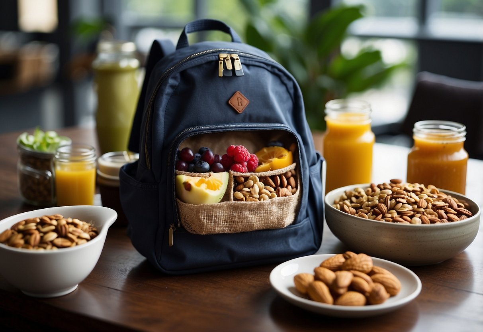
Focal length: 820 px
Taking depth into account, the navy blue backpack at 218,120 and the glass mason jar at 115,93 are 0.355 metres apart.
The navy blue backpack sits 1.008 metres from the camera.
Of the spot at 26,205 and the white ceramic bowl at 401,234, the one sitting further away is the spot at 26,205.
